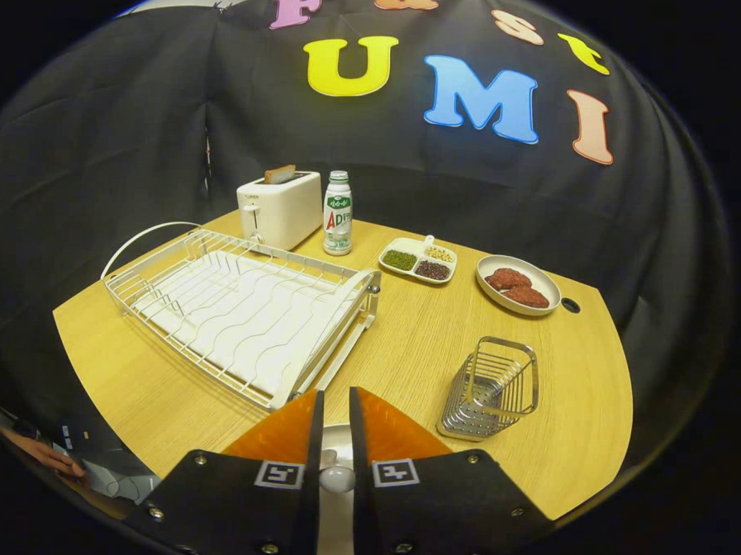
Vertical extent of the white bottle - 19.8 cm
